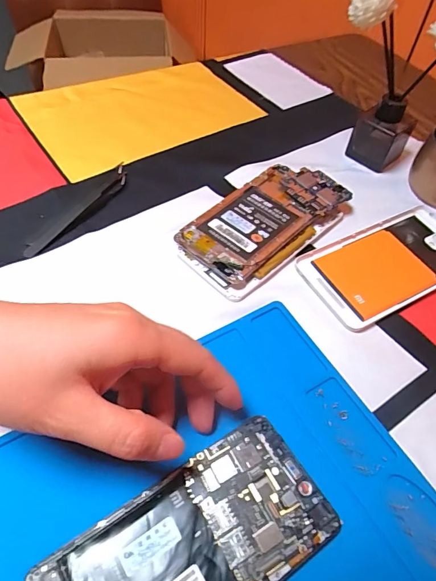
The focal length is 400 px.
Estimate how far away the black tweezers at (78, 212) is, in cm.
35.1
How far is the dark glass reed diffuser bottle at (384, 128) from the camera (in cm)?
39.3
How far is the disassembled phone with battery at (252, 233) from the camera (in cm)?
34.1
